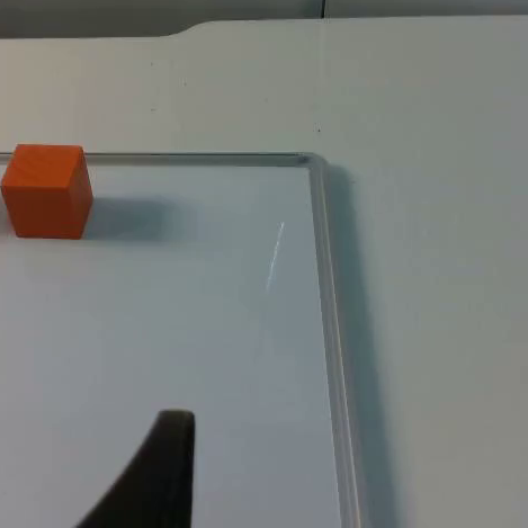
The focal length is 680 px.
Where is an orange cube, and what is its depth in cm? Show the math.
Position in the image: (46, 190)
Edge pixels: (46, 145), (46, 238)
Span in pixels = 238 − 145 = 93 px
Real span ≈ 6.8 cm
Distance = focal length × real span ÷ span in pixels = 680 × 6.8 ÷ 93 = 49.7 cm
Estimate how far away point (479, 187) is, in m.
0.550
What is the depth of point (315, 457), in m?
0.391
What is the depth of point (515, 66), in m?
0.664
